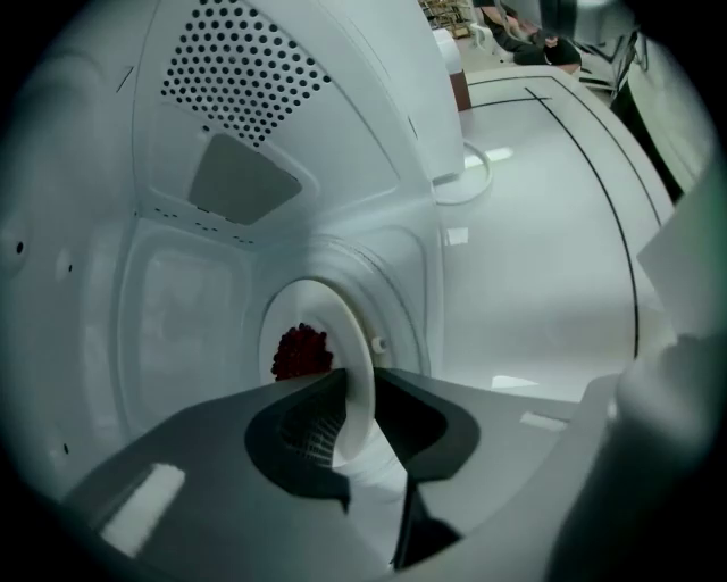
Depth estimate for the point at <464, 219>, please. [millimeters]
143 mm
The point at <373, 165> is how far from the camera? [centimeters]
8.9 cm
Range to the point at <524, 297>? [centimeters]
11.0 cm
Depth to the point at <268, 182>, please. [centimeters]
9.5 cm
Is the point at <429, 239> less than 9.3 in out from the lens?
yes
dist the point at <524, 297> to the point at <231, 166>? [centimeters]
23.0 cm
